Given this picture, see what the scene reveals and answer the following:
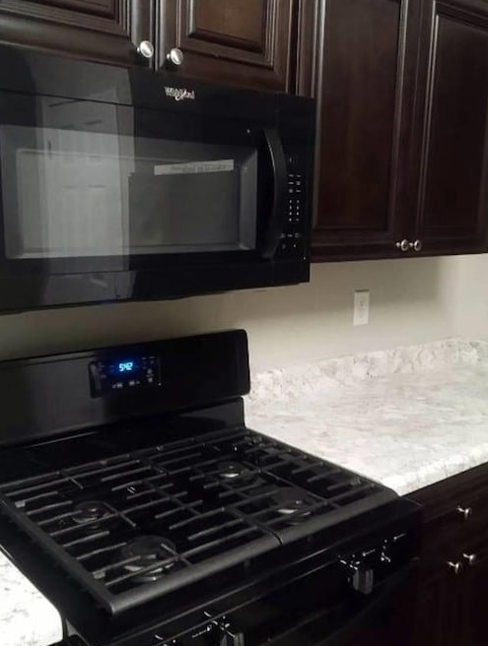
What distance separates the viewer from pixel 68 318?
4.86 ft

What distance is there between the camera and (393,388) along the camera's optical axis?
2053mm

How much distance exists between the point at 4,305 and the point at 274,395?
1.00 meters

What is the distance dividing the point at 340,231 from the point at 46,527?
36.3 inches

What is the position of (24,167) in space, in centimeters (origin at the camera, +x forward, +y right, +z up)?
(100, -34, 24)

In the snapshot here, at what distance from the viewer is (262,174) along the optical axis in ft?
4.17

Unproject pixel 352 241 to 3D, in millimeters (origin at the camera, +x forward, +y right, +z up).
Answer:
(1598, 263, 197)

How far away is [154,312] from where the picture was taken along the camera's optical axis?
1626mm

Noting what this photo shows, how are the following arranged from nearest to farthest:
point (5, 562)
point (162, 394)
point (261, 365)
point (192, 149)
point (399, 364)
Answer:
point (5, 562) < point (192, 149) < point (162, 394) < point (261, 365) < point (399, 364)

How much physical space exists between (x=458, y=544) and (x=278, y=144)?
1.03 meters

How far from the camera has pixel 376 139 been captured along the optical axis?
160 cm

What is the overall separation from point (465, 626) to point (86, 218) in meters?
1.38

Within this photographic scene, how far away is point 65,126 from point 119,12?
0.25 meters

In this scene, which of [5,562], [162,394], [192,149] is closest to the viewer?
[5,562]

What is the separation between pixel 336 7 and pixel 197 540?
1.15 m

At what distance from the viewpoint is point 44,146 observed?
1.01 meters

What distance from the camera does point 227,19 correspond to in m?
1.26

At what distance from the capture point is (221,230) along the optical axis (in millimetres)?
1254

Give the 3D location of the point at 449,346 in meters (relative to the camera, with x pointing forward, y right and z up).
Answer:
(2.42, 0.75, -0.08)

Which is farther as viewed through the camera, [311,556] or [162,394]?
[162,394]

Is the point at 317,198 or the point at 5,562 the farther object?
the point at 317,198

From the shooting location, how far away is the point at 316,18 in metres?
1.42

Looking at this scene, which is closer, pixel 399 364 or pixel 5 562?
pixel 5 562
